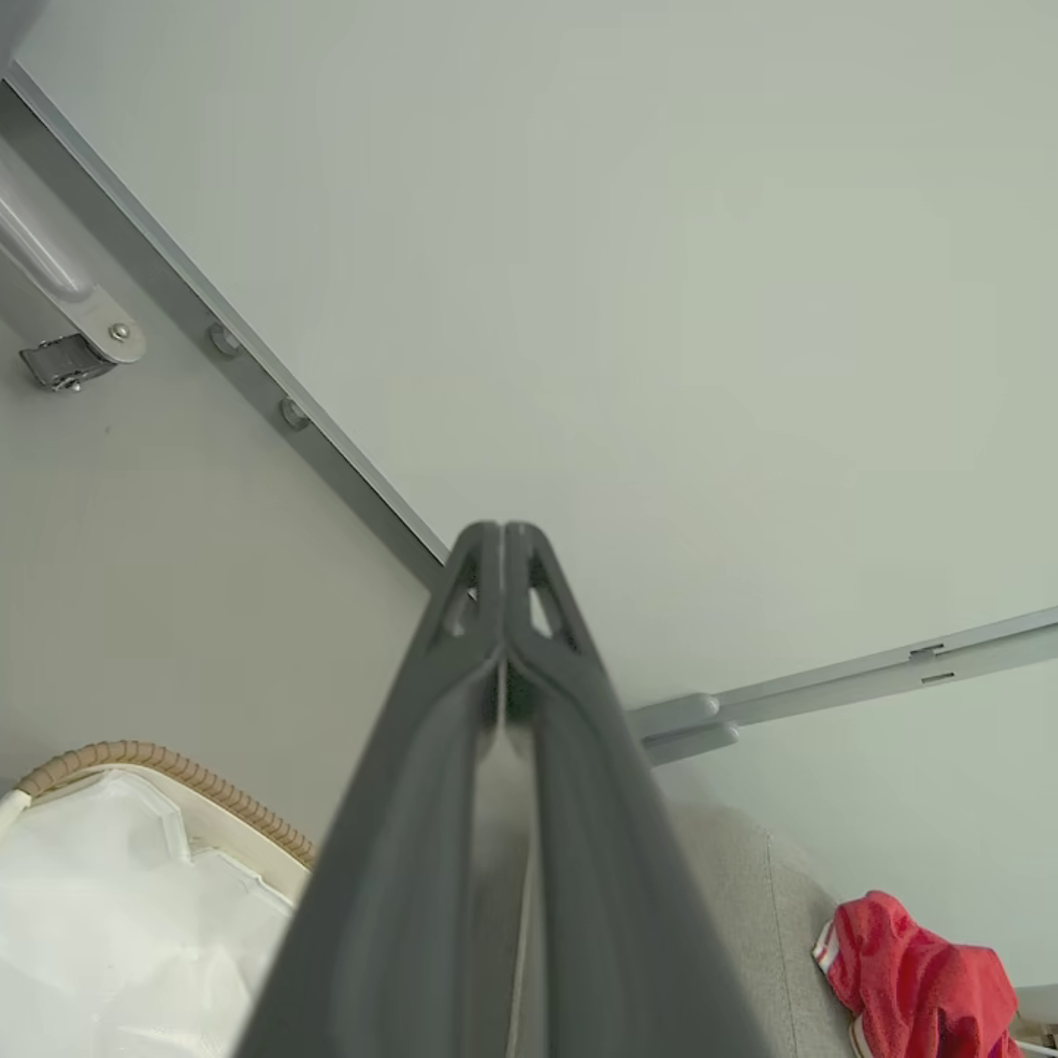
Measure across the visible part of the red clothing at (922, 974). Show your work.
Physical size ≈ 12.7 cm
Opposite edges: (825, 974), (1005, 974)
Size in pixels = 1005 − 825 = 180 px
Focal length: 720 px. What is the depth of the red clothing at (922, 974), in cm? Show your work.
Distance = focal length × physical size ÷ size in pixels = 720 × 12.7 ÷ 180 = 50.8 cm
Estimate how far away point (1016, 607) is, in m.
0.732
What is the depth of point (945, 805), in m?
0.961
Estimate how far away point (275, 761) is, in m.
0.613
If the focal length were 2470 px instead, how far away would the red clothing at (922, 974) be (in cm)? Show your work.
Distance = focal length × physical size ÷ size in pixels = 2470 × 12.7 ÷ 180 = 174.3 cm
